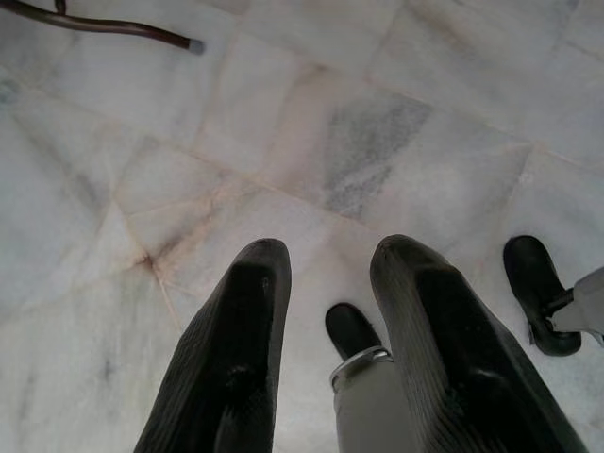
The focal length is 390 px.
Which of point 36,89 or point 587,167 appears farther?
point 36,89

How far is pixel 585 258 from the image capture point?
0.639 meters

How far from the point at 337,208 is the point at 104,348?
0.512m

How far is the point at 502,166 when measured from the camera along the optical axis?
2.202 ft

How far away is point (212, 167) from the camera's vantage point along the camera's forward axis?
73.2cm

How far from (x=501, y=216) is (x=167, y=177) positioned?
0.617m

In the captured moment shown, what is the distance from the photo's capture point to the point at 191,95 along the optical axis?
0.760 meters

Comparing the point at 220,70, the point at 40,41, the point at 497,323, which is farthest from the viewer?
the point at 40,41

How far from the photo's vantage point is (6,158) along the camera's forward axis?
2.713 feet

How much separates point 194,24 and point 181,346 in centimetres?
85.9

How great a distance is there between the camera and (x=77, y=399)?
2.361ft

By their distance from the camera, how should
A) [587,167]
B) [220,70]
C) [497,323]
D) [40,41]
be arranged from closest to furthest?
[497,323]
[587,167]
[220,70]
[40,41]

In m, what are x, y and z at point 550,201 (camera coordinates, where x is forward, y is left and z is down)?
(0.656, -0.421, -0.046)

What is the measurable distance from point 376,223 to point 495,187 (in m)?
0.217

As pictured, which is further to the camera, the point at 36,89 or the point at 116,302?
the point at 36,89

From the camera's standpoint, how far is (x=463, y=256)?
26.12 inches

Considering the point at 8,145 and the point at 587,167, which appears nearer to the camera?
the point at 587,167

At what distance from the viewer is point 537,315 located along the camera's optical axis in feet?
2.015

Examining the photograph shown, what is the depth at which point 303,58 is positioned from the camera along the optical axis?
734mm

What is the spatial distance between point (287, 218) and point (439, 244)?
0.272 m

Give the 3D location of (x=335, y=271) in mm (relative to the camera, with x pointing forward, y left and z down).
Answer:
(684, -53, 77)

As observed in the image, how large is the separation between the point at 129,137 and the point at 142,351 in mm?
421

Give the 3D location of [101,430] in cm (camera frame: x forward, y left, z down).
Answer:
(70.8, 37.7, 37.4)
